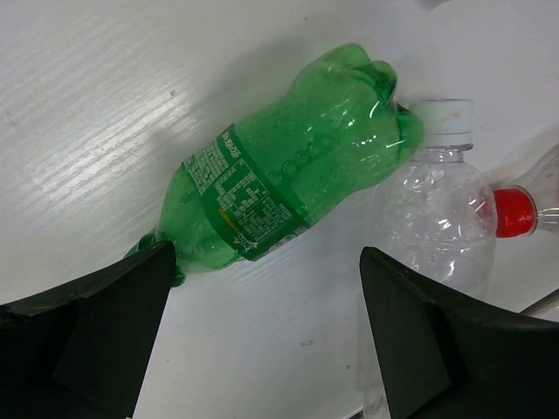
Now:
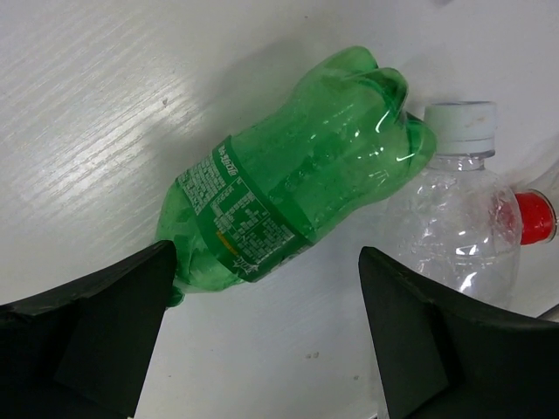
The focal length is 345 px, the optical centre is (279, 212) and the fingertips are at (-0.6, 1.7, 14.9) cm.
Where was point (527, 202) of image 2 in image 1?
[510, 197]
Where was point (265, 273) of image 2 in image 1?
[263, 252]
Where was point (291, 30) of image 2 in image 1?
[291, 30]
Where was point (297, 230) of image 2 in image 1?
[294, 209]
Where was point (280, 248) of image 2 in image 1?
[278, 226]
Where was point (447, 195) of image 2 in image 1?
[430, 185]
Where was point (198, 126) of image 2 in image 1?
[203, 117]
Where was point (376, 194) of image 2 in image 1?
[367, 179]
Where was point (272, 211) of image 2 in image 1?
[272, 190]
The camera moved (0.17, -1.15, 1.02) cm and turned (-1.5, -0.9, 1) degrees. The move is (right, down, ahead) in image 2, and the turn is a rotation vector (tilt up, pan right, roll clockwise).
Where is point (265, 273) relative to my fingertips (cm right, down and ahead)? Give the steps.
Same point in image 1: (263, 252)
Lens distortion: small
Corrected for the turn = (263, 252) rotated by (1.5, 0.9, -1) degrees = (269, 243)
Shift in y = 243 - 273 = -30 px
Pixels from centre = 243 - 212 = 31 px
Depth = (focal length * move down - pixels from centre * move ahead) / shift = (345 * (-1.15) - 31 * 1.02) / (-30) = (-396.75 - 31.62) / (-30) = -428.37 / (-30) = 14.3 cm
Right of the camera = (x - centre x) * depth / focal length = (265 - 279) * 14.3 / 345 = -0.6 cm
Down from the camera = (y - centre y) * depth / focal length = (273 - 212) * 14.3 / 345 = 2.5 cm
Offset = (right, down, depth) - fingertips = (-0.6, 2.5, 14.3) - (-0.6, 1.7, 14.9) = (0.0, 0.8, -0.6) cm
If I closed now, would that point be between the fingertips? yes
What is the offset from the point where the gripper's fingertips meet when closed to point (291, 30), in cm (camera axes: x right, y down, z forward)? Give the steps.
Same point in image 1: (291, 30)
Lens distortion: small
Corrected for the turn = (291, 30) rotated by (1.5, 0.9, -1) degrees = (293, 18)
Shift in y = 18 - 30 = -12 px
Pixels from centre = 18 - 212 = -194 px
Depth = (focal length * move down - pixels from centre * move ahead) / shift = (345 * (-1.15) - (-194) * 1.02) / (-12) = (-396.75 - (-197.88)) / (-12) = -198.87 / (-12) = 16.6 cm
Right of the camera = (x - centre x) * depth / focal length = (291 - 279) * 16.6 / 345 = 0.6 cm
Down from the camera = (y - centre y) * depth / focal length = (30 - 212) * 16.6 / 345 = -8.8 cm
Offset = (right, down, depth) - fingertips = (0.6, -8.8, 16.6) - (-0.6, 1.7, 14.9) = (1.2, -10.5, 1.7) cm
If I closed now, would that point be between the fingertips? no
